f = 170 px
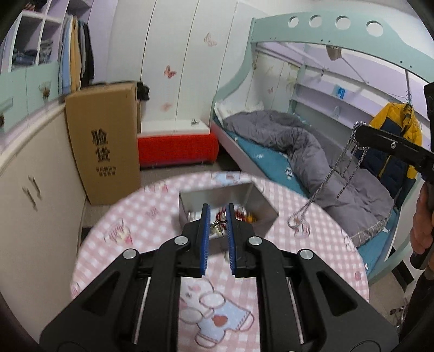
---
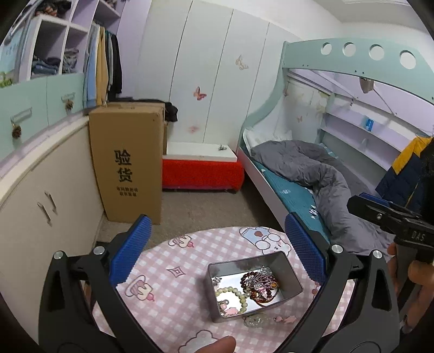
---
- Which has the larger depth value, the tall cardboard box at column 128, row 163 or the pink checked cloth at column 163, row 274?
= tall cardboard box
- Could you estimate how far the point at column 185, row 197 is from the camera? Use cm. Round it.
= 151
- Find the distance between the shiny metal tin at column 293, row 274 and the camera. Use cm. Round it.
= 22
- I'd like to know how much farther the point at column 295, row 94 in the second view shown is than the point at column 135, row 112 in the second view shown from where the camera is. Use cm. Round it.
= 88
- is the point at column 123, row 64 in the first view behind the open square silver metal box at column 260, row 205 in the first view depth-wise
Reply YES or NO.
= YES
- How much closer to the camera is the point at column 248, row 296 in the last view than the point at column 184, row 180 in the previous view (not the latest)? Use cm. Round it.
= 16
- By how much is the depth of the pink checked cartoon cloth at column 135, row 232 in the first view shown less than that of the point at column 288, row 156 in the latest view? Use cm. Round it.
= 117
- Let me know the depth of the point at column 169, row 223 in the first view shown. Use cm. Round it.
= 28
